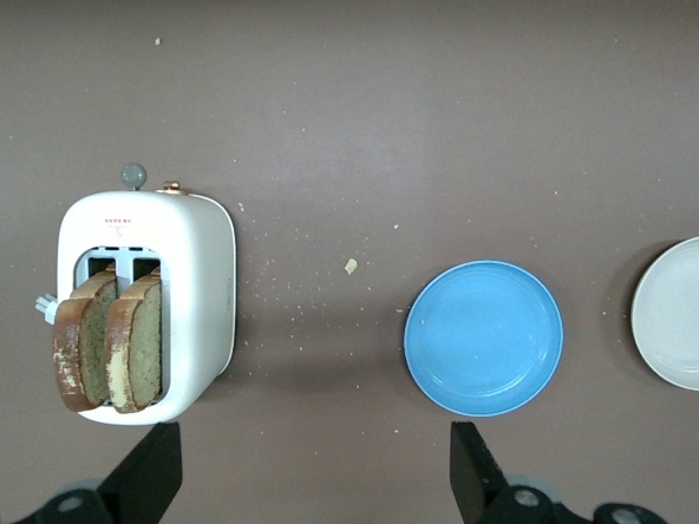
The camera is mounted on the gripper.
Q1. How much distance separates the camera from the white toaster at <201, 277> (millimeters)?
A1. About 437 mm

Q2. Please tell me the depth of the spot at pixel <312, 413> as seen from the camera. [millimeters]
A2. About 596 mm

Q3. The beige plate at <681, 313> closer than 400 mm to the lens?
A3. No

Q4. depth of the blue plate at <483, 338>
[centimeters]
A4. About 58.4 cm

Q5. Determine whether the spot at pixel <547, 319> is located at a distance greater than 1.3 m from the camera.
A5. No

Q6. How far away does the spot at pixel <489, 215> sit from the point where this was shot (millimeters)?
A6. About 575 mm

